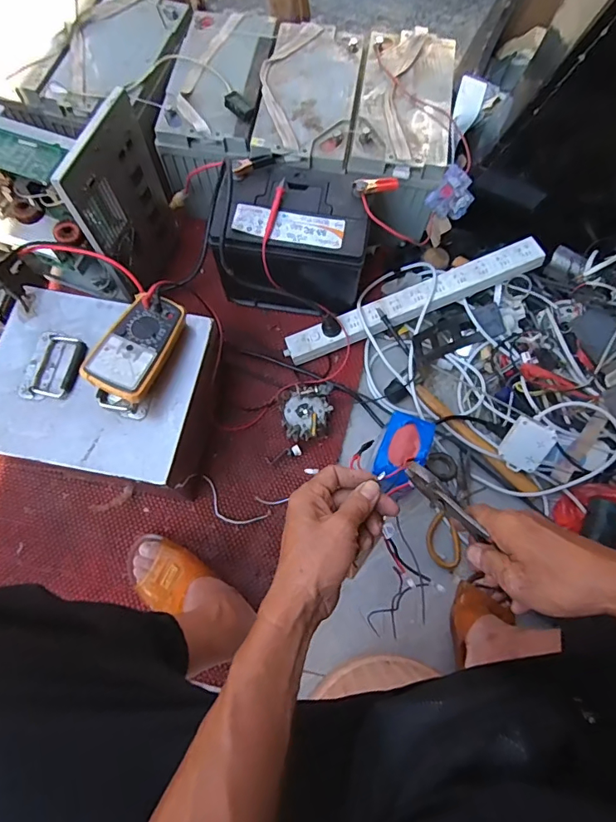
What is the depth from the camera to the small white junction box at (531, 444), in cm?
80.7
